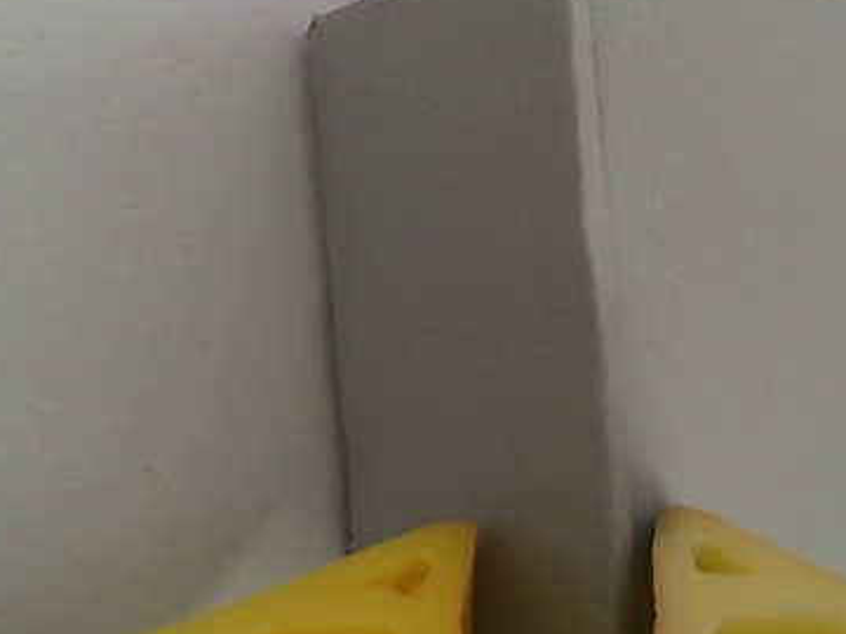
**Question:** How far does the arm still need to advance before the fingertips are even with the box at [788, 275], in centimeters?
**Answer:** 3.9 cm

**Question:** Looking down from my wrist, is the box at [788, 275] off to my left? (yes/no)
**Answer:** No

